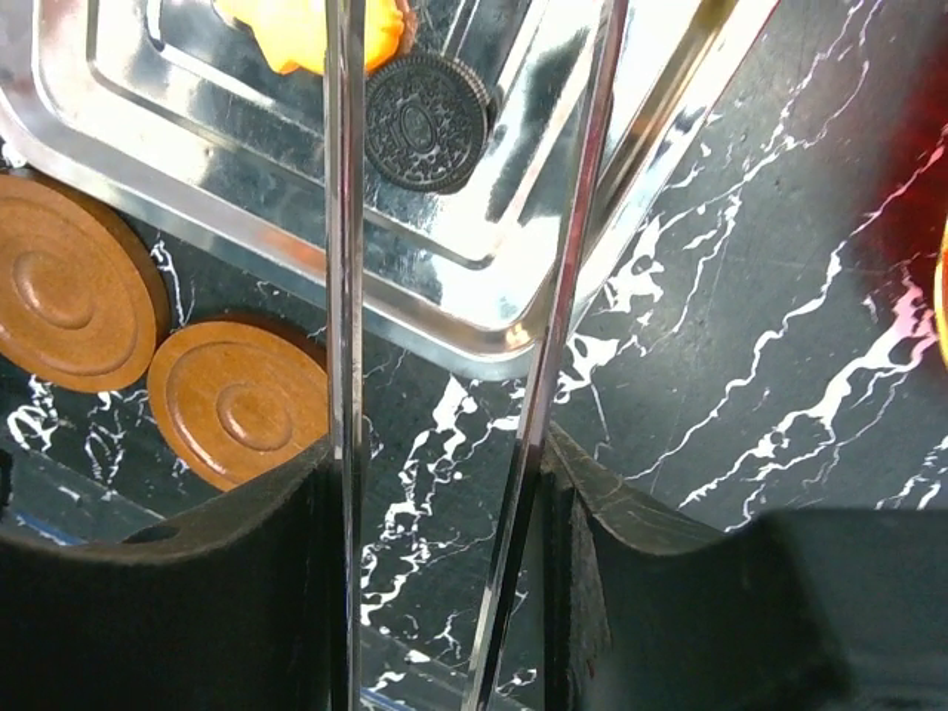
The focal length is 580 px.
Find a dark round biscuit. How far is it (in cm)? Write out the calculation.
Pixel: (425, 102)
Opposite edges: (428, 54), (428, 191)
Apparent size = 191 - 54 = 137 px
Actual size: about 4.5 cm
Distance = focal length * actual size / apparent size = 580 * 4.5 / 137 = 19.1 cm
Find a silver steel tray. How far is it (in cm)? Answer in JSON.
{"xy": [150, 104], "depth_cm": 22.7}
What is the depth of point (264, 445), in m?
0.30
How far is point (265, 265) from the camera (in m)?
0.24
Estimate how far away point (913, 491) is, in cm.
25.1
